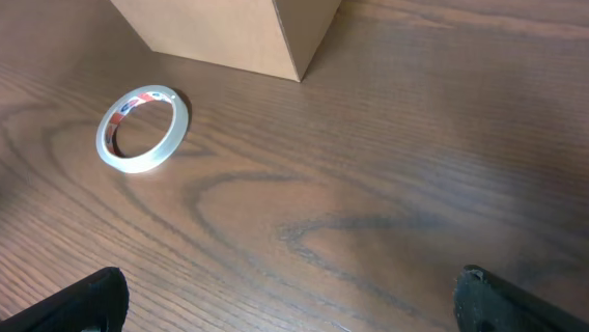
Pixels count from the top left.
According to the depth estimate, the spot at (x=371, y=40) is 32.1 cm from the camera.
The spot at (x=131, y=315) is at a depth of 25.6 cm.
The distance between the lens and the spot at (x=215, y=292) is 25.0 cm.
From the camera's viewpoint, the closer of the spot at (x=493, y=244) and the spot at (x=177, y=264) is the spot at (x=493, y=244).
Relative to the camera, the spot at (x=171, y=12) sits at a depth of 30.1 cm.
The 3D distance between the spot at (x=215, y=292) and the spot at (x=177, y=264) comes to 4.1 cm.
